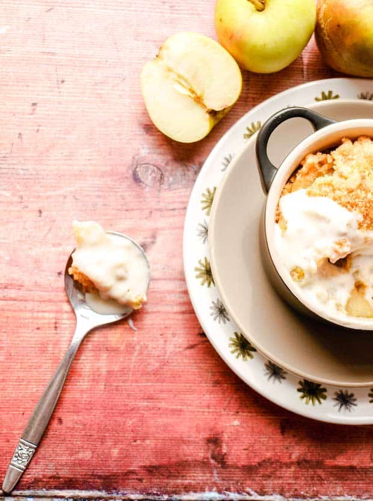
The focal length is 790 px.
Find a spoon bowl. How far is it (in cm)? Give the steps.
Pixel: (80, 295)
Endpoints: (77, 321), (133, 241)
Apparent span = sqrt((133 - 77)**2 + (321 - 241)**2) = 98 px
Real span ~ 6.3 cm
Distance = focal length * real span / apparent span = 790 * 6.3 / 98 = 50.8 cm
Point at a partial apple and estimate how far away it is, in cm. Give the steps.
Pixel: (190, 86)
Endpoints: (172, 138), (207, 37)
Apparent span = sqrt((207 - 172)**2 + (138 - 37)**2) = 107 px
Real span ~ 6.7 cm
Distance = focal length * real span / apparent span = 790 * 6.7 / 107 = 49.5 cm
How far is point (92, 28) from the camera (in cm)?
52.0
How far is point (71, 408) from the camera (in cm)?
50.4
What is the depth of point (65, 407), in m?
0.504
